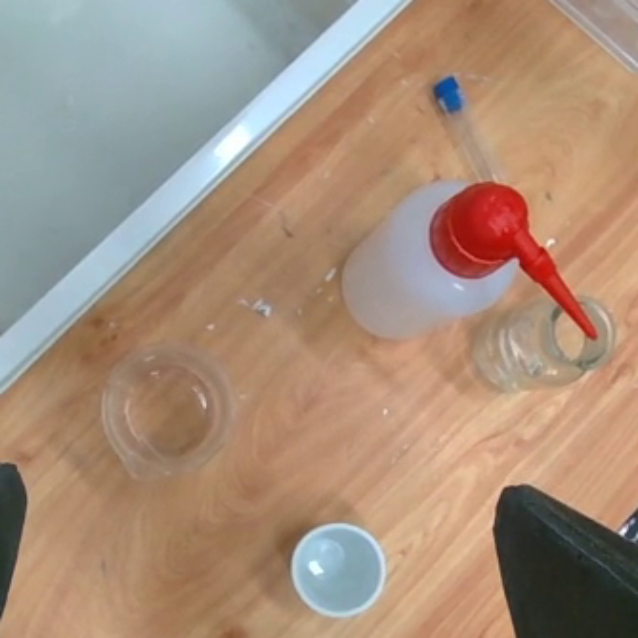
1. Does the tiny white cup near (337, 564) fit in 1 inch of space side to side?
no
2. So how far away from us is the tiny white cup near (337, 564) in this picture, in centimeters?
That's 40.7 centimeters.
